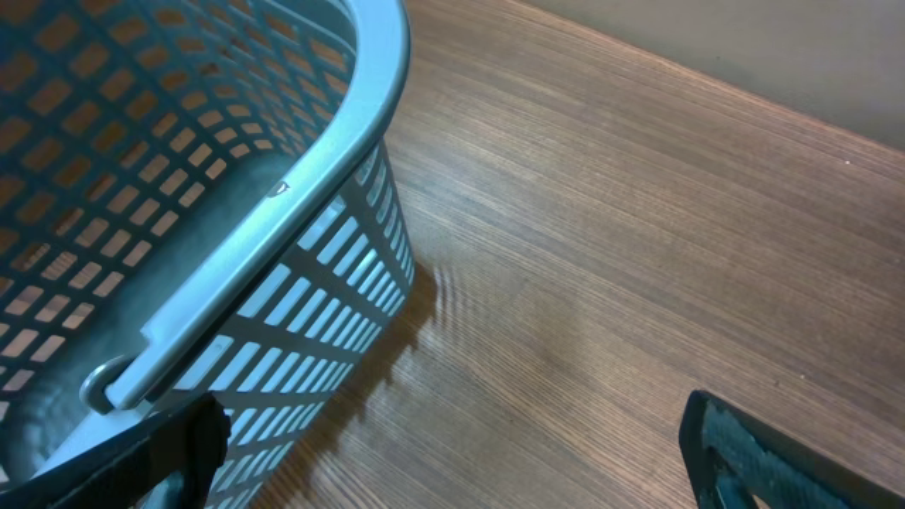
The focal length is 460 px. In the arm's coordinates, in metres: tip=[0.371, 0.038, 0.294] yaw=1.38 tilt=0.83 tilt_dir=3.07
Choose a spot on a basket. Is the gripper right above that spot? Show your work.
Basket: pixel (208, 263)
Going straight down, the gripper lands at: (498, 430)
Error right in the image: about -0.081 m
Error up in the image: about 0.046 m
Image right, in the arm's axes = (cos(yaw), sin(yaw)) = (cos(1.38), sin(1.38)) = (0.190, 0.982)
Image up, in the arm's axes = (-sin(yaw), cos(yaw)) = (-0.982, 0.190)
Move = error right * image right + error up * image up = -0.081 * (0.190, 0.982) + 0.046 * (-0.982, 0.190) = (-0.061, -0.071) m
Goal = tip + move = (0.371, 0.038) + (-0.061, -0.071) = (0.310, -0.033) m
Distance to move = sqrt((-0.061)^2 + (-0.071)^2) = 0.094 m
Lined up (within 0.02 m)? 0.094 >= 0.02, so no
